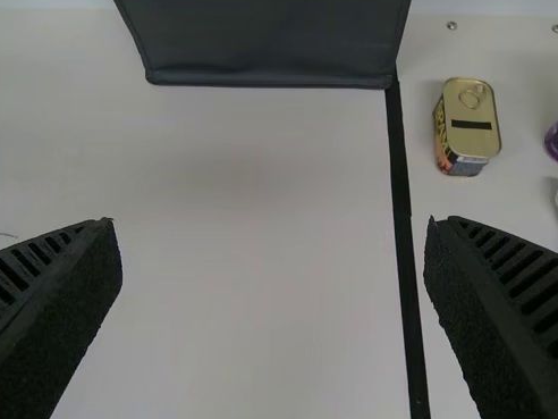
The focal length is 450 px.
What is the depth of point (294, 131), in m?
0.51
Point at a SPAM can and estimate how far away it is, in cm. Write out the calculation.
Location: (466, 117)
Edges: (465, 79), (469, 177)
Size in pixels = √((469 - 465)² + (177 - 79)²) = 98 px
Real size ≈ 10.8 cm
Depth = focal length × real size / size in pixels = 450 × 10.8 / 98 = 49.6 cm
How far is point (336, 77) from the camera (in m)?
0.53
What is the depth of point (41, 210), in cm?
46.5
